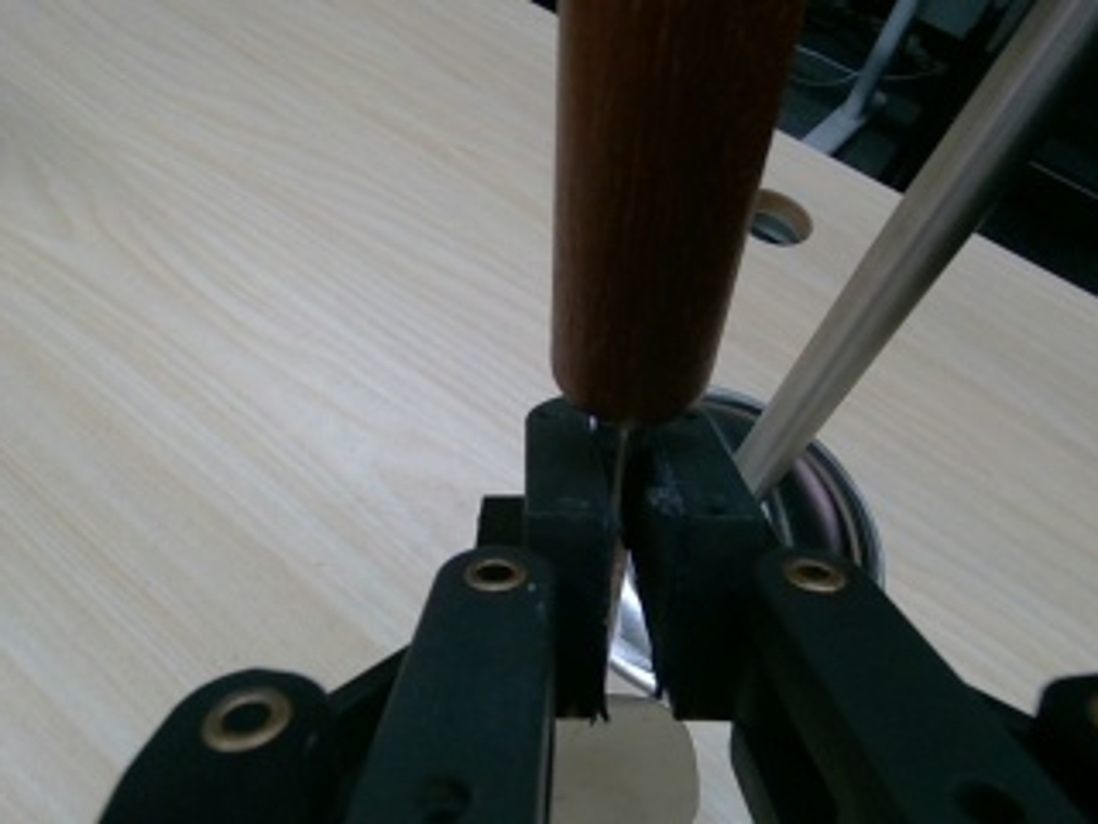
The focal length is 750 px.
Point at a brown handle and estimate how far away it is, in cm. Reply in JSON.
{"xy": [674, 63], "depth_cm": 6.1}
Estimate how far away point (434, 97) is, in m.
0.47
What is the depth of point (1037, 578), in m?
0.33
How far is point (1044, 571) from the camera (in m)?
0.33
